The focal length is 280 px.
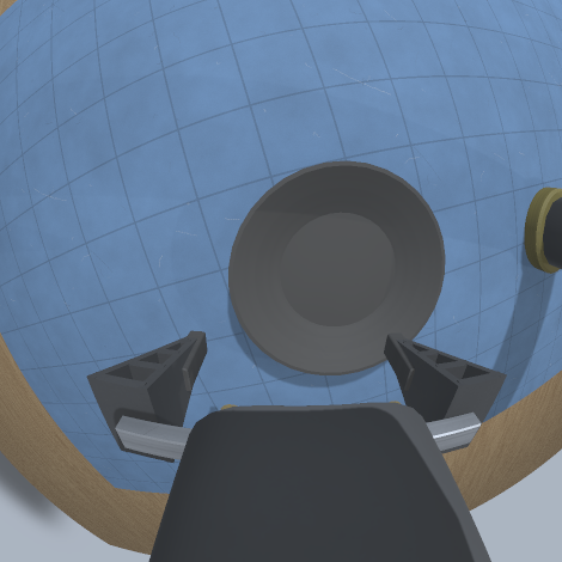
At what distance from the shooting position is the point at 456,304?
219 millimetres

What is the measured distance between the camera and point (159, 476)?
296mm

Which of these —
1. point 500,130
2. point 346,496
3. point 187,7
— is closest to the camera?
point 346,496

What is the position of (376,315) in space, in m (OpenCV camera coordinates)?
(0.076, 0.028, 0.212)

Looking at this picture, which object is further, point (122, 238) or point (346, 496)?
point (122, 238)

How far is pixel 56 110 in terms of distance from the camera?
0.500ft

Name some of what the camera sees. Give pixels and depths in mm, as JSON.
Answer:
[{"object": "plate", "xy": [336, 267], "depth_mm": 200}]

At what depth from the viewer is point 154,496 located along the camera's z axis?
5.867 ft

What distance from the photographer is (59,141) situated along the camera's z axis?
162mm

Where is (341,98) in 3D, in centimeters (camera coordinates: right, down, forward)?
(4.3, -12.8, 16.4)

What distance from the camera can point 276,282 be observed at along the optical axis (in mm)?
201

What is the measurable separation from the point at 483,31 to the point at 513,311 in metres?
0.289

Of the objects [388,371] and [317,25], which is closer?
[317,25]

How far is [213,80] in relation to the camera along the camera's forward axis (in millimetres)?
157

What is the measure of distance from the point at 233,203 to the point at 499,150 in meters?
0.236

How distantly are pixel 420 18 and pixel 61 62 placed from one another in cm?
31.9

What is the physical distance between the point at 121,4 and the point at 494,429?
2.911 m

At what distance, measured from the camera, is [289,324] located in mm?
209
